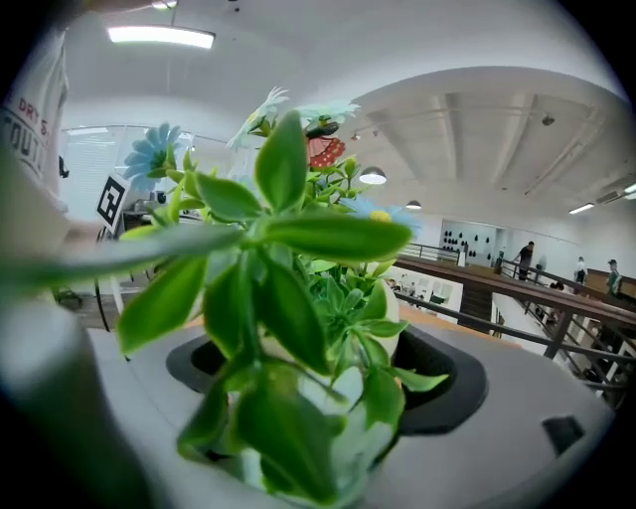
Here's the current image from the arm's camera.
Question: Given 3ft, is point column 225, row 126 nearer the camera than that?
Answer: no

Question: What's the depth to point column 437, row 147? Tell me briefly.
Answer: Close to 9.4ft.

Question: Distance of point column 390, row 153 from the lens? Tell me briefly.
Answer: Roughly 12.0ft from the viewpoint.

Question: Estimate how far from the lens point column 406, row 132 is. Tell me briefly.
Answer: Maybe 8.9ft.

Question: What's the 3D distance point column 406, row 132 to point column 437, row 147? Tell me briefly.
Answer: Just about 3.4ft.

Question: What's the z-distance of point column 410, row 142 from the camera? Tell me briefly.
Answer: I'd say 9.9ft.

